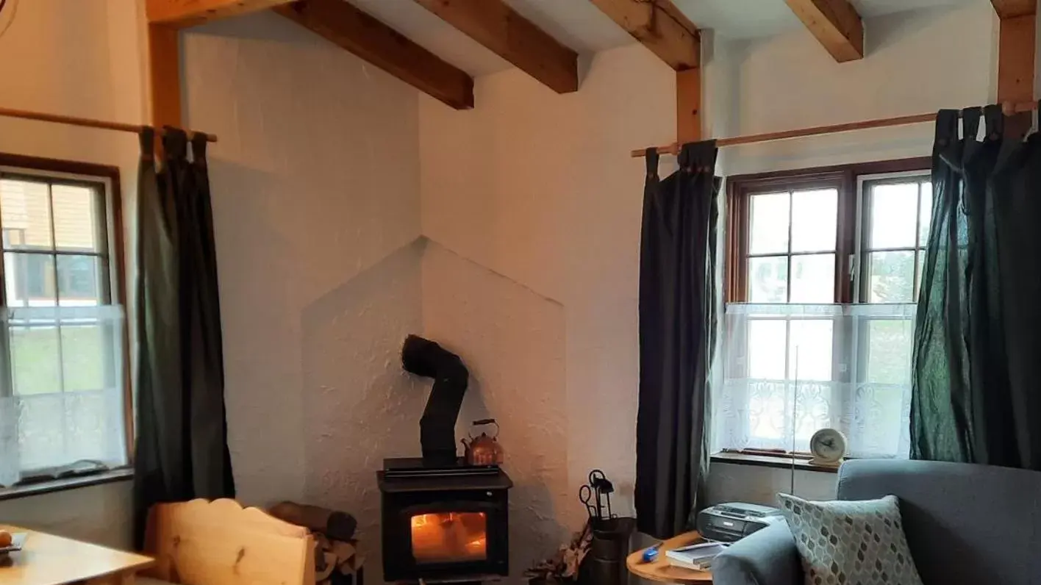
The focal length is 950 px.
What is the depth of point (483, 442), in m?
4.254
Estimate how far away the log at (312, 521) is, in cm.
386.3
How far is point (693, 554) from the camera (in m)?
3.271
